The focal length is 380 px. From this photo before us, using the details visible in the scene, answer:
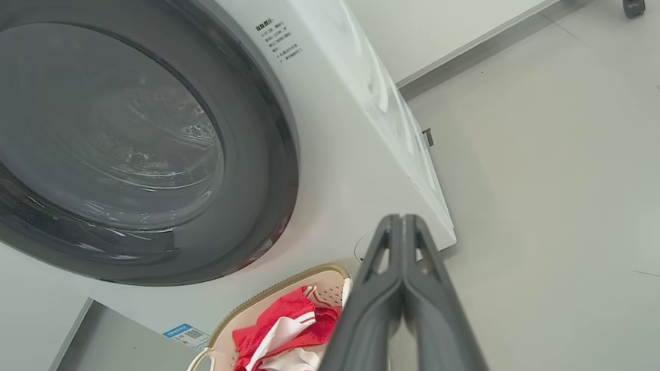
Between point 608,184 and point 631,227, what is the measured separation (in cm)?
8.7

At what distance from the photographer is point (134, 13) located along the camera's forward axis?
0.359 m

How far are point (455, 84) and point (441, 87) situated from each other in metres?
0.045

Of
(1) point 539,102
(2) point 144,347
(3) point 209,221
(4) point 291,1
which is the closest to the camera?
(4) point 291,1

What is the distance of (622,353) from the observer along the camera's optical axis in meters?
0.365

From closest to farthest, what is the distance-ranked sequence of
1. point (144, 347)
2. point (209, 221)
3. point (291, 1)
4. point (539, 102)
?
point (291, 1)
point (209, 221)
point (539, 102)
point (144, 347)

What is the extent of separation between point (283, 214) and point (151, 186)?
0.206 metres

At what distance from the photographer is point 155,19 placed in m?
0.357

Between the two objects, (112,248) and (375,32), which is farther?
(375,32)

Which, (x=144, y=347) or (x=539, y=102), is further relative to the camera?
(x=144, y=347)

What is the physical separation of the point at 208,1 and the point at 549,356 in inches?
20.70

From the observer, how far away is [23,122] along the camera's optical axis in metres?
0.494

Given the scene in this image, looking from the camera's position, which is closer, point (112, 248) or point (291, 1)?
point (291, 1)

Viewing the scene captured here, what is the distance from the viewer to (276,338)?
521mm

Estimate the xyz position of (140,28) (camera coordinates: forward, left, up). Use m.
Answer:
(0.373, 0.173, 0.145)

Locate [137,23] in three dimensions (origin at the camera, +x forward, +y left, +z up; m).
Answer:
(0.367, 0.174, 0.147)

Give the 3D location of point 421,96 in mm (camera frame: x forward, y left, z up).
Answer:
(1037, -255, 251)

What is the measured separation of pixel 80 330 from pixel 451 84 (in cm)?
140.9

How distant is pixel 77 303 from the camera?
130.2 centimetres

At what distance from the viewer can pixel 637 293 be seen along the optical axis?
15.48 inches

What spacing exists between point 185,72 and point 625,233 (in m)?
0.567

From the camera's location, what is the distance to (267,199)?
46.5 centimetres

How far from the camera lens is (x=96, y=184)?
0.561 meters
